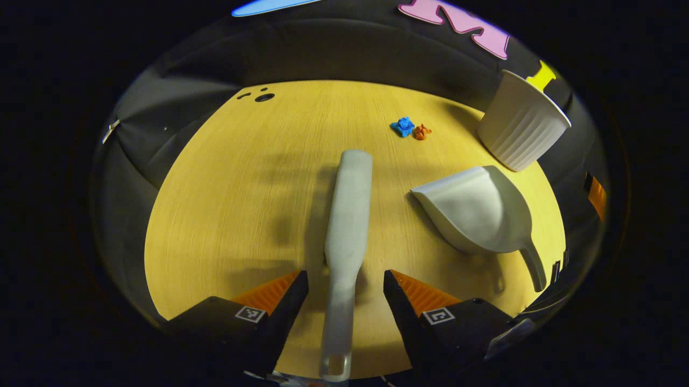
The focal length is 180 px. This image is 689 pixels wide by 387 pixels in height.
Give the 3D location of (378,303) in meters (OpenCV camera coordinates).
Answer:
(0.037, 0.131, 0.149)

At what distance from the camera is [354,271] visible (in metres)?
0.122

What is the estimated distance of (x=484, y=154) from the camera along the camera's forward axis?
295 mm

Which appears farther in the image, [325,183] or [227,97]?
[227,97]

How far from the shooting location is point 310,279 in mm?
160

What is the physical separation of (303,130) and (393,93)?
1.048 ft

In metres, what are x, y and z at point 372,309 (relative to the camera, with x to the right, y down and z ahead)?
(0.030, 0.137, 0.145)

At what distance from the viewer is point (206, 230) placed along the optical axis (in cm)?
17.0

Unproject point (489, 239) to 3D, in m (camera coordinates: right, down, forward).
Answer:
(0.213, 0.072, 0.179)

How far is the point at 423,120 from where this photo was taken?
0.340 m

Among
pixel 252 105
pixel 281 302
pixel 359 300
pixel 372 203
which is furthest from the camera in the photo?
pixel 252 105

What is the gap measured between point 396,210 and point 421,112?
12.88 inches

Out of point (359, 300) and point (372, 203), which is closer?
point (359, 300)

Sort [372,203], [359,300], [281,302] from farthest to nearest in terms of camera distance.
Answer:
[372,203] > [359,300] > [281,302]

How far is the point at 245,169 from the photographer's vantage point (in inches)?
8.94

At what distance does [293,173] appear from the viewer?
0.230 meters

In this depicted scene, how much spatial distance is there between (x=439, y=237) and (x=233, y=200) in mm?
279

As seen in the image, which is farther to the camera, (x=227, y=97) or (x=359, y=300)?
(x=227, y=97)

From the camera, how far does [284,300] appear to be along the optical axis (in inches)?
3.50

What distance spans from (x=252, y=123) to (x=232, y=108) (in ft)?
0.491

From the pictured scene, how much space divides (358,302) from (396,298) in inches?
2.74

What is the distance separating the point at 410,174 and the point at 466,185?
10.4cm

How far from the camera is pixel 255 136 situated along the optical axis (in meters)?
0.266
